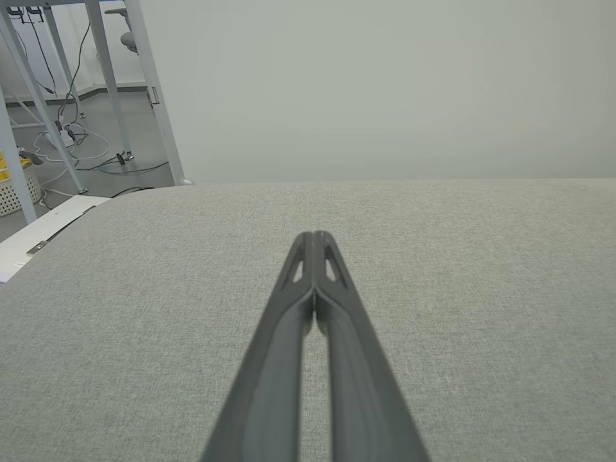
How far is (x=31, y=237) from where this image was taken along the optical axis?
721 millimetres

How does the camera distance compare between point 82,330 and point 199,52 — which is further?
point 199,52

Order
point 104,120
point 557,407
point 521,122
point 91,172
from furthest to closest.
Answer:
point 104,120 > point 91,172 > point 521,122 > point 557,407

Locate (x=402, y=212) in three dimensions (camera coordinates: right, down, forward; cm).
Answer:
(11.4, -2.3, 37.8)

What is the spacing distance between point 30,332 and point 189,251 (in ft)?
0.501

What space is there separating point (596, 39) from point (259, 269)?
0.711 m

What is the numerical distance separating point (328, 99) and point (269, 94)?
118 millimetres

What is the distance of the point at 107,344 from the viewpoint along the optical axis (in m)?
0.250

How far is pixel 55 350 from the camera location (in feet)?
0.814

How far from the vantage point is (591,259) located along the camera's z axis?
0.301 m

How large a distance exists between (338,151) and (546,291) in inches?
19.43

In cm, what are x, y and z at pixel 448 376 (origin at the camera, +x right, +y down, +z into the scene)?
(9.7, 10.1, 22.0)

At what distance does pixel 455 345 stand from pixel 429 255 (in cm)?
9.8

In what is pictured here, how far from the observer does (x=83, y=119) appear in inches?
85.43

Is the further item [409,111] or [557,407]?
[409,111]

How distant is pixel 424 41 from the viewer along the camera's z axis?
547 mm

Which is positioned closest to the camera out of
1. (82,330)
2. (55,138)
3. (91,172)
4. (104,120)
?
(82,330)

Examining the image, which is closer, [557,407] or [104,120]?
[557,407]

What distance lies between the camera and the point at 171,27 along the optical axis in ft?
1.829

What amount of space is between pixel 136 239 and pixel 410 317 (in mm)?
311

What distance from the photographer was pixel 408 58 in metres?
0.565

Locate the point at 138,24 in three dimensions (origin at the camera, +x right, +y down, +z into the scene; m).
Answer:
(-0.319, -0.390, 0.558)

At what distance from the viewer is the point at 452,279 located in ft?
0.940
